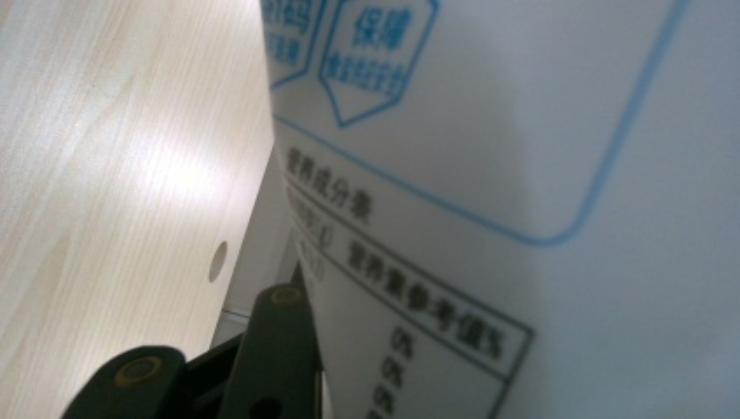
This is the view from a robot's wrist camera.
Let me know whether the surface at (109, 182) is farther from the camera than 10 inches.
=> no
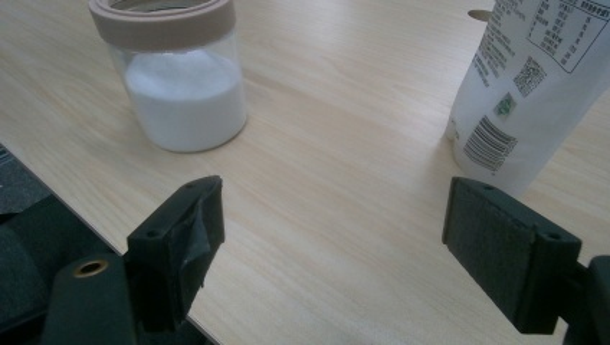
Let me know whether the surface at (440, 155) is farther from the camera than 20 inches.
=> no
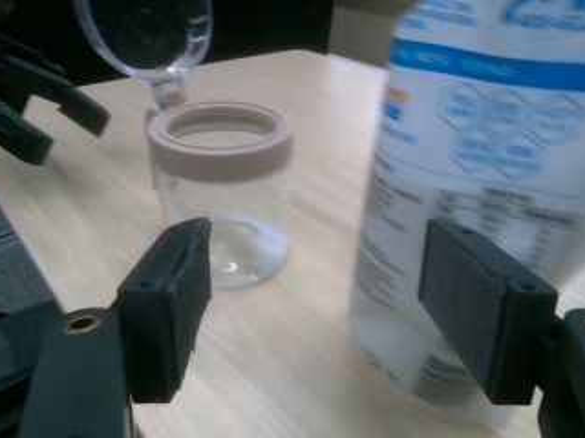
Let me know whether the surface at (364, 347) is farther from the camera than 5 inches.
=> yes
